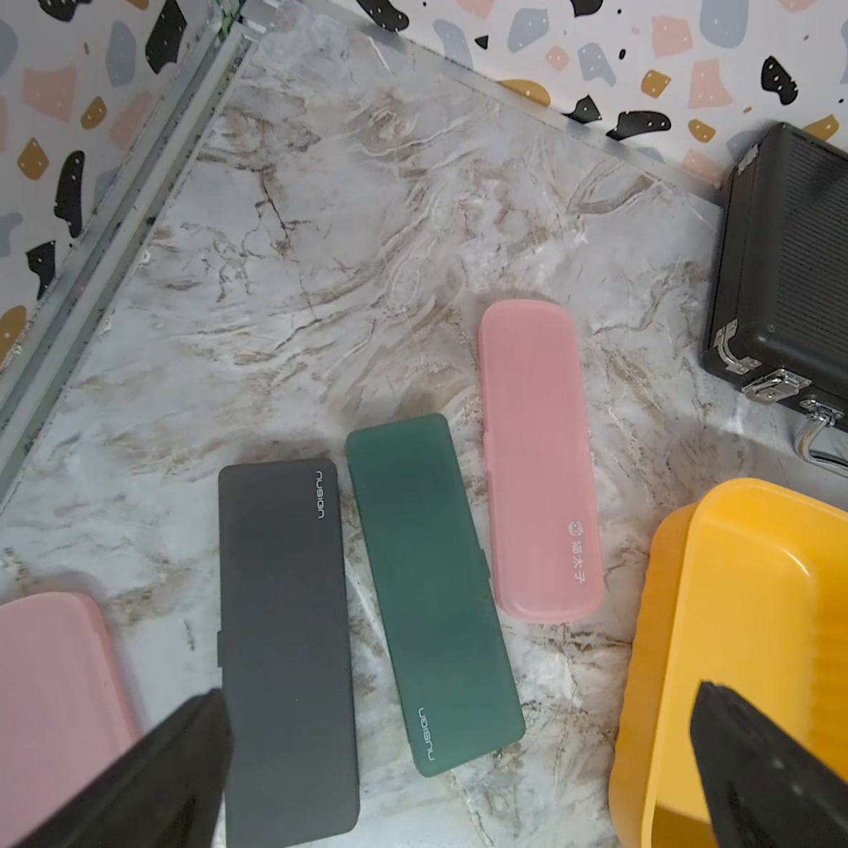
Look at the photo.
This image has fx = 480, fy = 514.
[request] Along its longest axis, how long is the pink case at x=542, y=502? Tell me briefly.
[reply] My estimate is 8.5 inches.
[request] Judging by the image, how wide do you think the green case at x=428, y=564 is? Tell me briefly.
[reply] Approximately 2.7 inches.
[request] What's the grasp width for the pink case at x=542, y=502? Tell me briefly.
[reply] 3.0 inches
